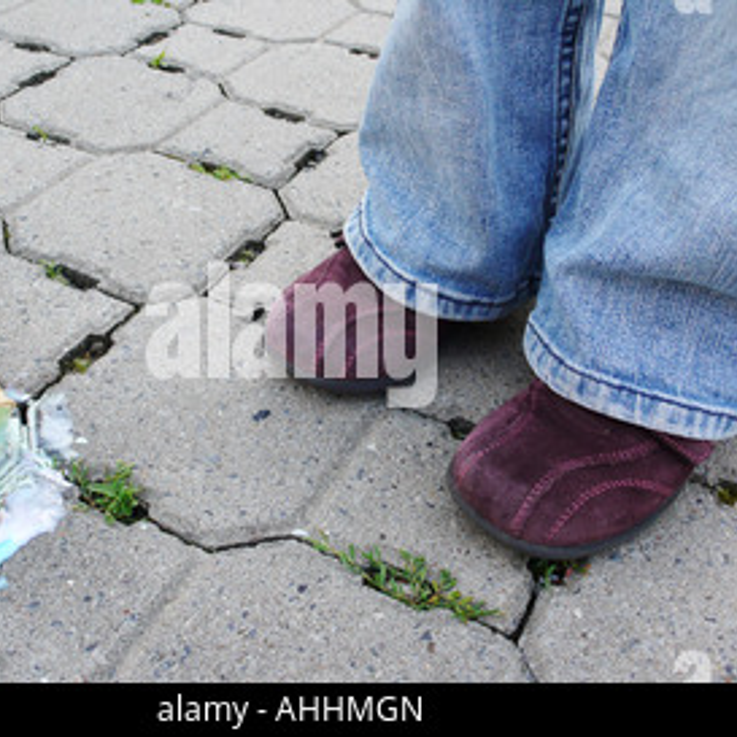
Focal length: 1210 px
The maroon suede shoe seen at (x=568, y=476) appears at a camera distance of 52.9 cm.
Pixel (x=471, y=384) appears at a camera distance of 62.3 cm.
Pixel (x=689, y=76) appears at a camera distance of 47.4 cm.
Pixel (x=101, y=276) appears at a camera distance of 69.2 cm.
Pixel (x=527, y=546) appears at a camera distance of 52.3 cm.
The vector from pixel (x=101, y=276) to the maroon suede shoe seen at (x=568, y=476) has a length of 30.0 cm.
